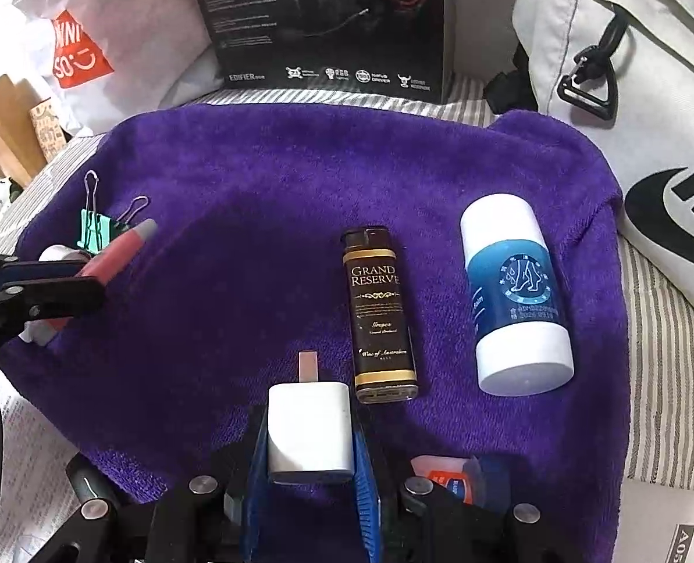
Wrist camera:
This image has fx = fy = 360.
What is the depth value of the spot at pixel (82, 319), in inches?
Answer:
The spot at pixel (82, 319) lies at roughly 6.4in from the camera.
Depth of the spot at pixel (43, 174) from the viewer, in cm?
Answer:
The camera sees the spot at pixel (43, 174) at a depth of 30.1cm.
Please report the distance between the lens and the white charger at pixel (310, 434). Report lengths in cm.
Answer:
From where the picture was taken, the white charger at pixel (310, 434) is about 9.7cm away.
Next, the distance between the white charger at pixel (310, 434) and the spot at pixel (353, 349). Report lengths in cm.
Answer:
The Euclidean distance from the white charger at pixel (310, 434) to the spot at pixel (353, 349) measures 4.2cm.
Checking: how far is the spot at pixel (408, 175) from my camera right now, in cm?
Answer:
From the lens, the spot at pixel (408, 175) is about 19.2cm away.
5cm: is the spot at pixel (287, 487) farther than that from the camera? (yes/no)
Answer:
yes
